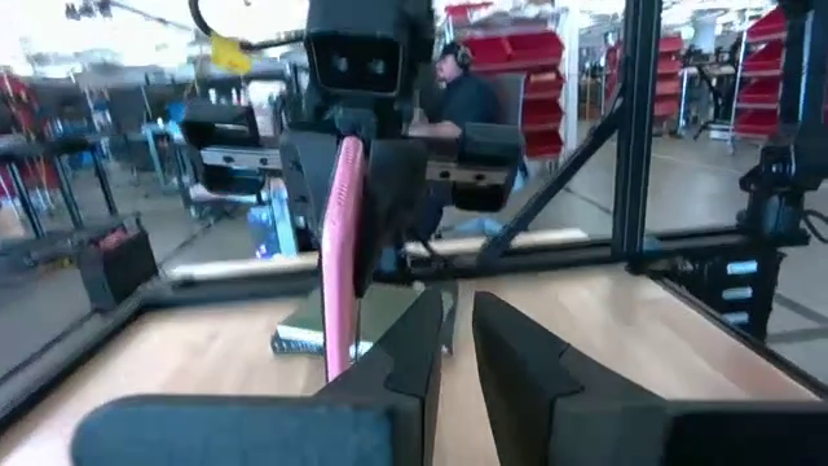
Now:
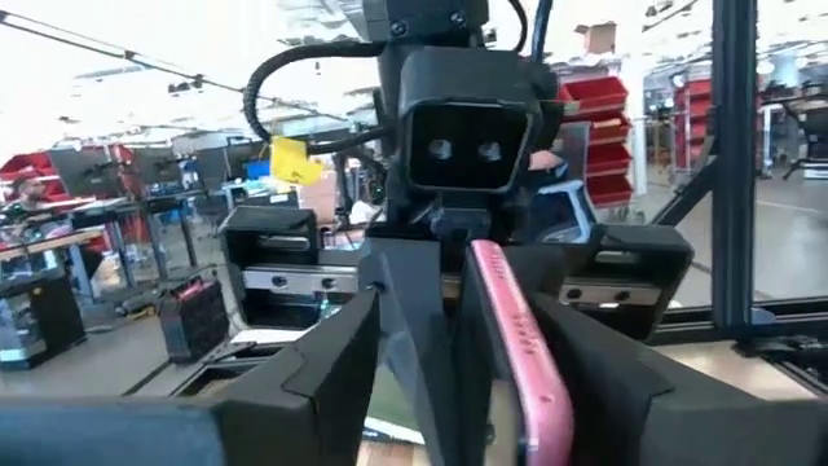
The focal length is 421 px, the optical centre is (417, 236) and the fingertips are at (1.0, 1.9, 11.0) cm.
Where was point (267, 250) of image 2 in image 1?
[218, 135]
